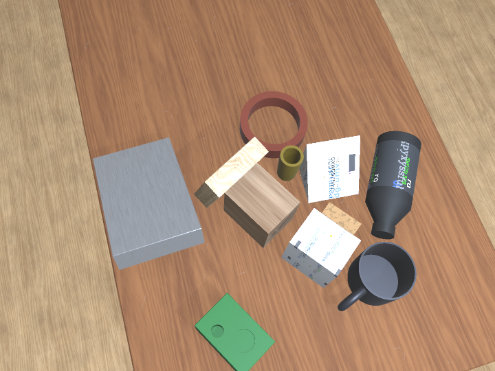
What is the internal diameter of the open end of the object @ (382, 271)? 6.8 cm
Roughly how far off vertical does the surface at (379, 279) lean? 90°
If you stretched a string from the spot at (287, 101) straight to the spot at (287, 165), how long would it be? 12.2 cm
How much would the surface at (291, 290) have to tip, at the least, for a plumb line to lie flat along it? 90°
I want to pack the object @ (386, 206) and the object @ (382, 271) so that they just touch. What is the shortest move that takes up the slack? 1.7 cm
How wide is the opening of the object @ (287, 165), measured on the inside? 2.4 cm
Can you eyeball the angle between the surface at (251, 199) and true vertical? 90°
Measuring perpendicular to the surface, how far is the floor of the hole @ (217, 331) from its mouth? 1.5 cm
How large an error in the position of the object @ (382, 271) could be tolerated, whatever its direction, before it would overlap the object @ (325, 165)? 8.6 cm
